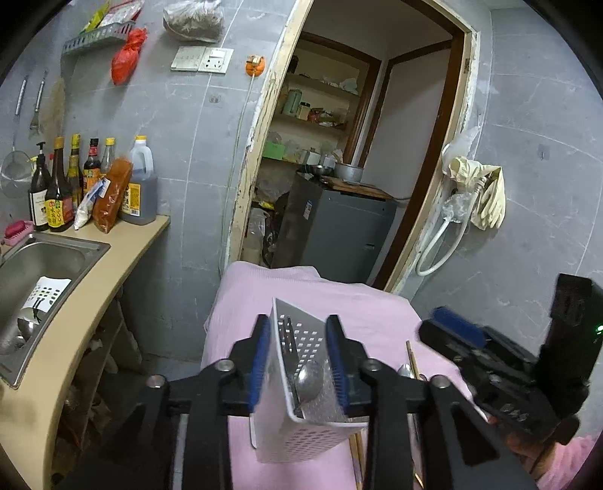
Looking through the camera, the spot at pixel <430, 329> is about 140mm away.
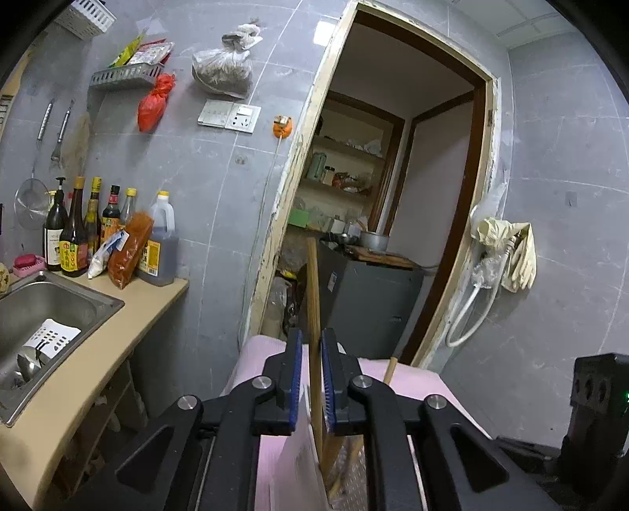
Looking through the camera, the spot at pixel <220, 230> is about 652mm away.
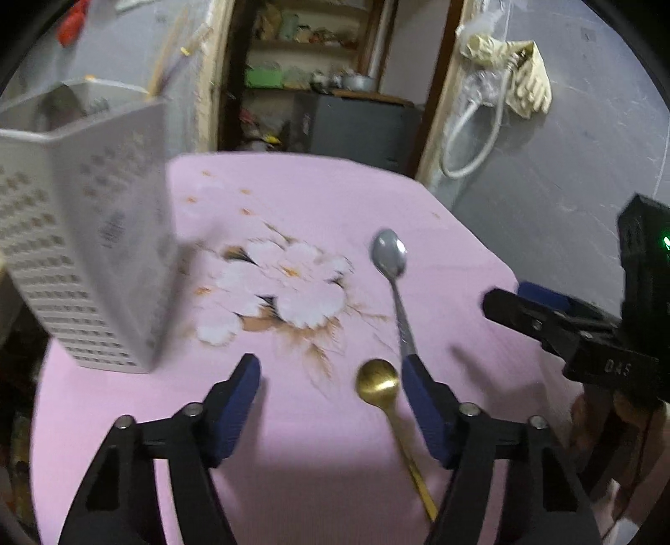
Looking through the camera, the spot at pixel <403, 508> is about 94mm away.
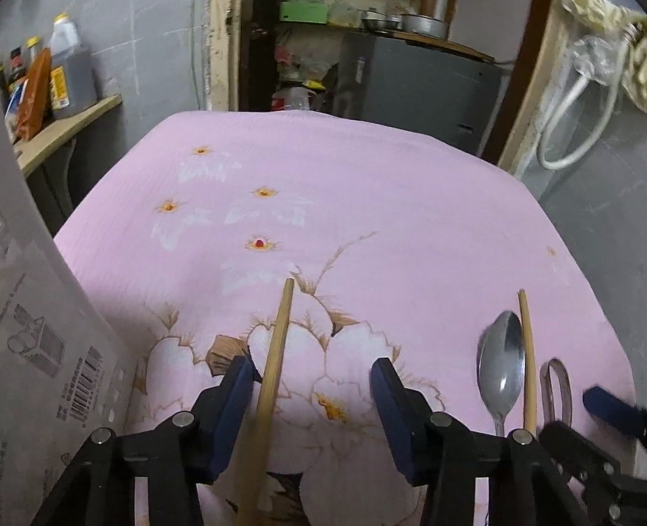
Looking through the camera, the spot at pixel <239, 139> is about 231mm away.
